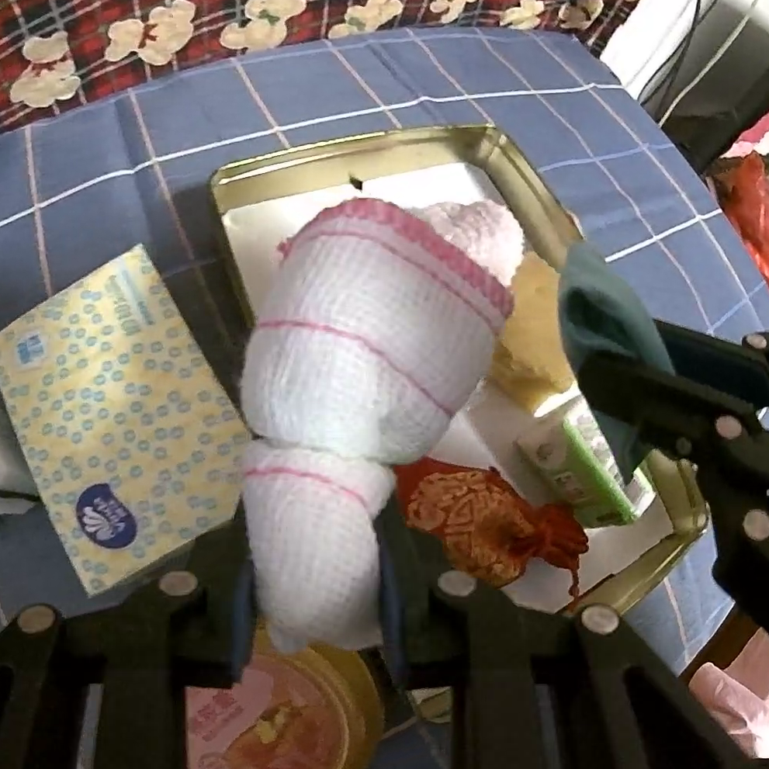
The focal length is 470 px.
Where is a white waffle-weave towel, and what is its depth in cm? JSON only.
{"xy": [333, 419], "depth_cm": 9.3}
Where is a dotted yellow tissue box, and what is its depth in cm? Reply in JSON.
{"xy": [116, 419], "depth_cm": 17.7}
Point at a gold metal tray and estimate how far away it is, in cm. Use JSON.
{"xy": [535, 186], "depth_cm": 26.1}
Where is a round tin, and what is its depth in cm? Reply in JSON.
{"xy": [282, 745], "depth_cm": 14.2}
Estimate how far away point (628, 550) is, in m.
0.22
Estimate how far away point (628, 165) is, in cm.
35.0
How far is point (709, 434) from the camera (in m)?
0.08
